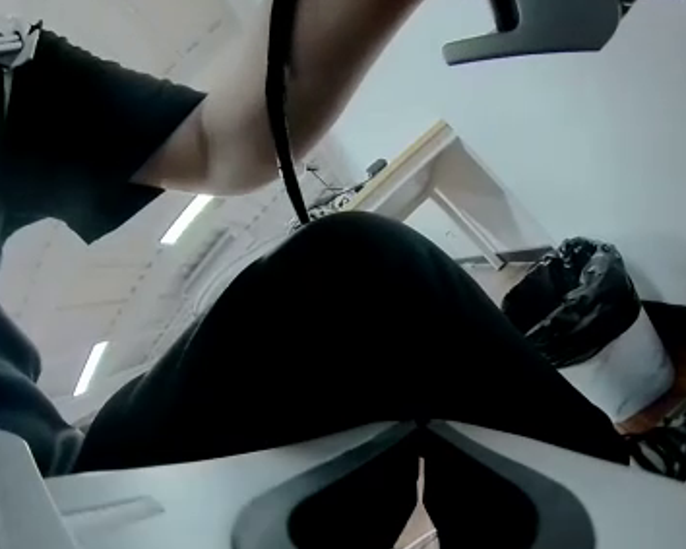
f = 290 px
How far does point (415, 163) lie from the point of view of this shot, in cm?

Its depth is about 92.0 centimeters.

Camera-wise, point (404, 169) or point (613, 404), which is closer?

Point (613, 404) is closer to the camera.

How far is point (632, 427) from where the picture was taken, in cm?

It's about 31.7 centimeters away.

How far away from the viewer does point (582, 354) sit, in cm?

Close to 33.8 centimeters.

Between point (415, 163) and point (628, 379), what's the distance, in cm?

That's roughly 85.0 centimeters.

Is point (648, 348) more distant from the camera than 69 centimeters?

no

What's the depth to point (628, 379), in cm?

Around 31.5 centimeters.

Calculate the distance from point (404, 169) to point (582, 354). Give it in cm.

About 77.3 centimeters.

